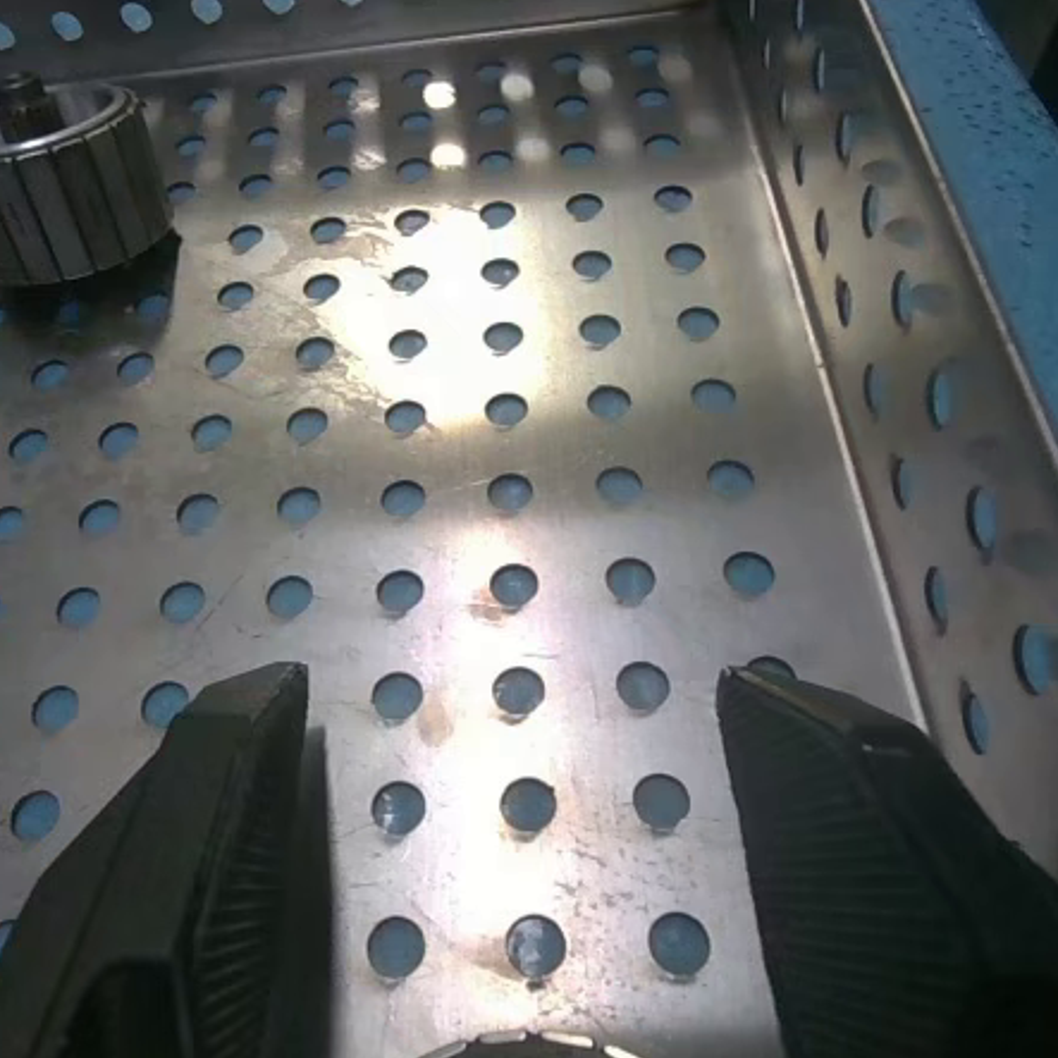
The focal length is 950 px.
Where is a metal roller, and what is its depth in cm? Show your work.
Pixel: (48, 182)
Edges: (16, 74), (78, 275)
Apparent span = √((78 − 16)² + (275 − 74)²) = 210 px
Physical span ≈ 3.7 cm
Depth = focal length × physical span ÷ apparent span = 950 × 3.7 ÷ 210 = 16.7 cm
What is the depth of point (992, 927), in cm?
6.3
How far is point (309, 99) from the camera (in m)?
0.199
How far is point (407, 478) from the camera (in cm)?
14.0
